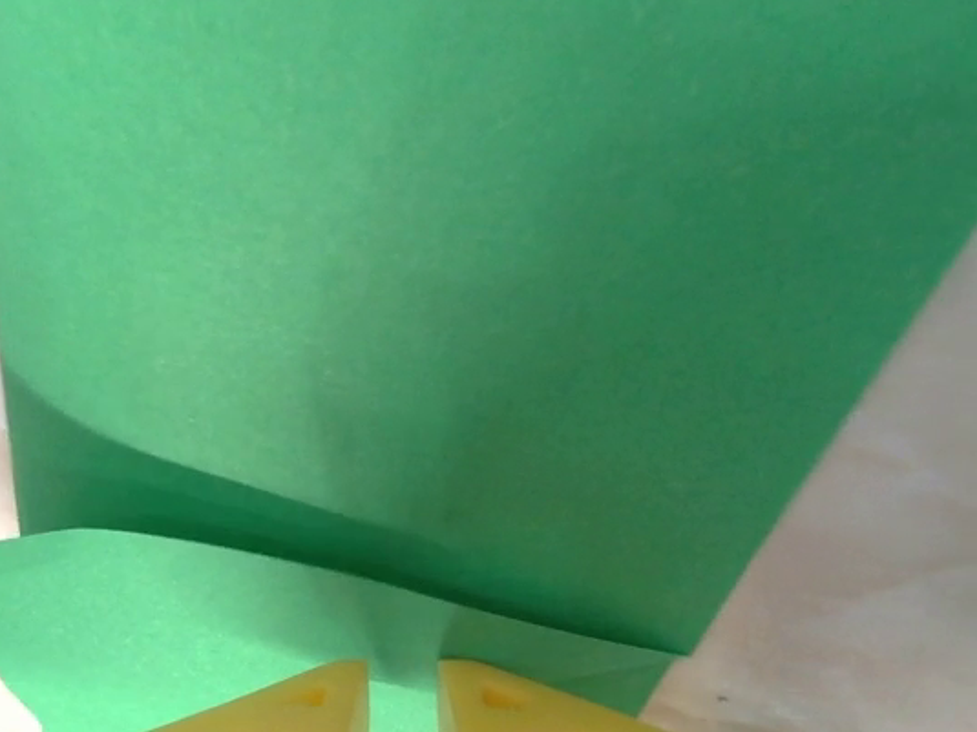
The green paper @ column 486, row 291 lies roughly 5.4 centimetres from the fingertips.
